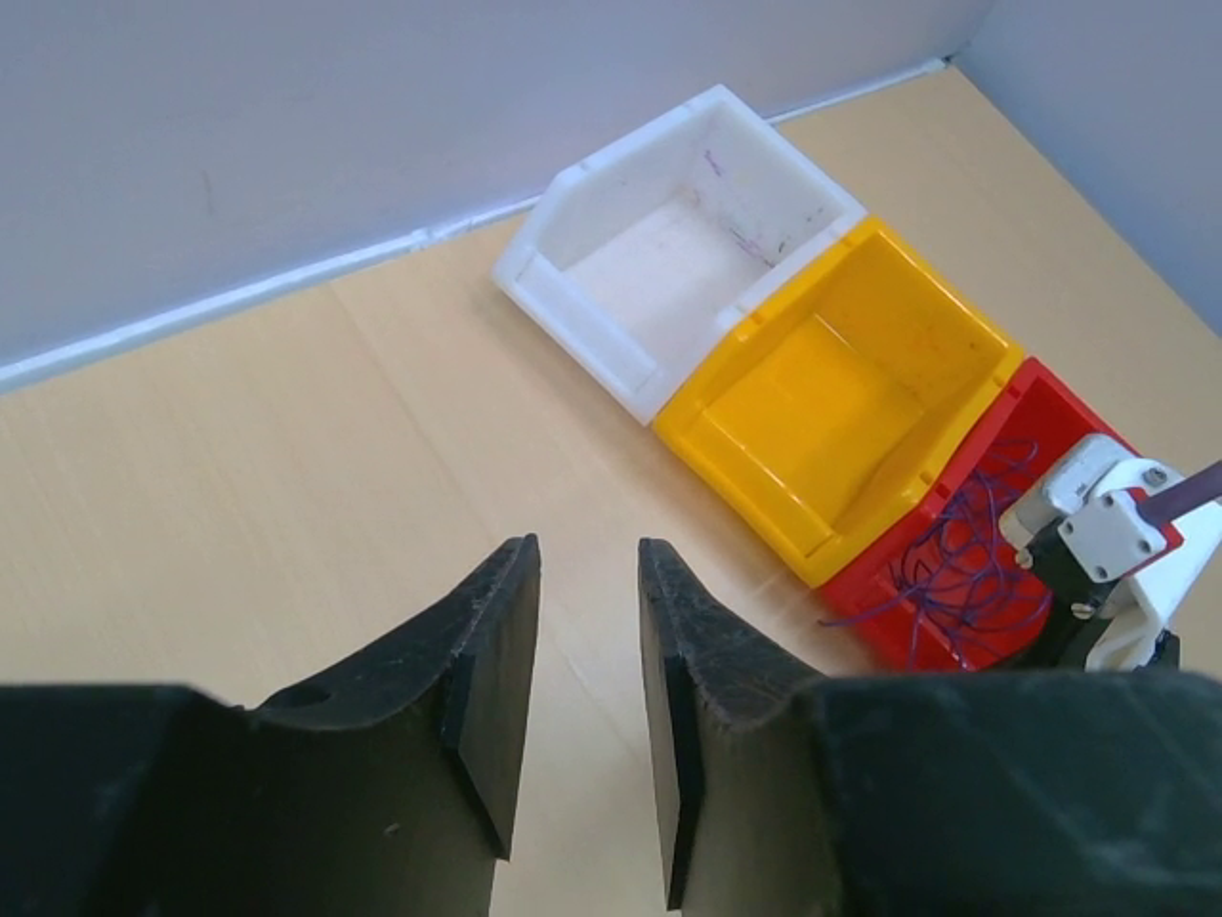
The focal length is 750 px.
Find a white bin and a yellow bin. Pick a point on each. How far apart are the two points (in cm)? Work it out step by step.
White bin: pixel (659, 239), depth: about 47.1 cm
Yellow bin: pixel (833, 405), depth: about 45.2 cm
Difference across the image: about 14.9 cm
Depth difference = 47.1 - 45.2 = 1.9 cm
Straight-line distance = sqrt(difference across the image^2 + depth difference^2) = sqrt(14.9^2 + 1.9^2) = 15.0 cm
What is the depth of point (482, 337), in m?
0.414
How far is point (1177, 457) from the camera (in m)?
0.519
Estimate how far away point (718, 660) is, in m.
0.085
